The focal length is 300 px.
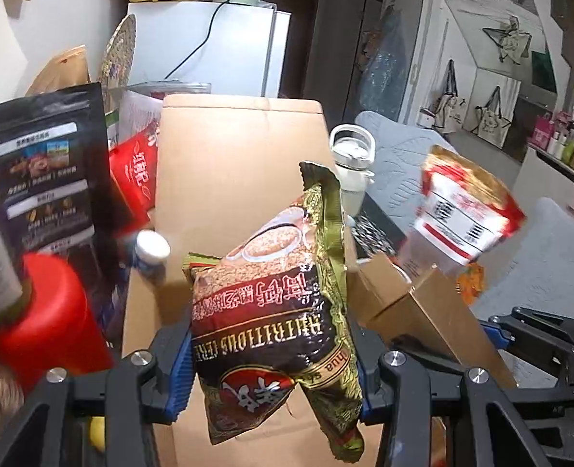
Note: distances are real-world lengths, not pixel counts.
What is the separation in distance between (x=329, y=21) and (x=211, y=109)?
348.5 cm

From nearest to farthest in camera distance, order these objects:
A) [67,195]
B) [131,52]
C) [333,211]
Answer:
[333,211] → [67,195] → [131,52]

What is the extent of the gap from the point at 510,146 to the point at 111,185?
9.273 ft

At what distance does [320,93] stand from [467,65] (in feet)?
6.428

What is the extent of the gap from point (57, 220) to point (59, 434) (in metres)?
0.238

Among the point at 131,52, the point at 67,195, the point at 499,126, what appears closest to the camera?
the point at 67,195

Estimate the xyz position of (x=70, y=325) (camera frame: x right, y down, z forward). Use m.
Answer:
(-0.149, 0.066, 0.159)

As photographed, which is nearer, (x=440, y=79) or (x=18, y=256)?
(x=18, y=256)

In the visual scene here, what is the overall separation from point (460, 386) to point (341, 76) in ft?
11.117

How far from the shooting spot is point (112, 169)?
25.0 cm

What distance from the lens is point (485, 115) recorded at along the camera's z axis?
1.885m

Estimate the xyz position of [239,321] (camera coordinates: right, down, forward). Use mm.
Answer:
(-13, 25, 80)

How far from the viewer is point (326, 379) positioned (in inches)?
2.72

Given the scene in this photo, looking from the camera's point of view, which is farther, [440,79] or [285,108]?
[440,79]

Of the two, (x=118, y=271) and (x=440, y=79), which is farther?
(x=440, y=79)

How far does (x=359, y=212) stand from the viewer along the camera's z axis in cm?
67.5

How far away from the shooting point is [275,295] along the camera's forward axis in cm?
8.1

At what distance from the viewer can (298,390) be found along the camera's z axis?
293 mm

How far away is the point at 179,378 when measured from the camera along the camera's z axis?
2.92 inches

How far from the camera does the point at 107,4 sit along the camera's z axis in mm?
573

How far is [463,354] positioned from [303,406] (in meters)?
0.211

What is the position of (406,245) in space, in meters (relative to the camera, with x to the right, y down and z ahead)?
(0.177, 0.018, 0.414)

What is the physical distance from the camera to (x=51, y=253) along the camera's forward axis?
0.694 ft
